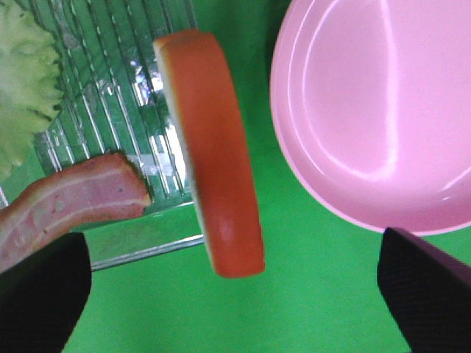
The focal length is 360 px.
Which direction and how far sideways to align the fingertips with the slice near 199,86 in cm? 1.1 cm left
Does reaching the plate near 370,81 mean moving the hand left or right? Right
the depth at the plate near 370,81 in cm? 24.4 cm
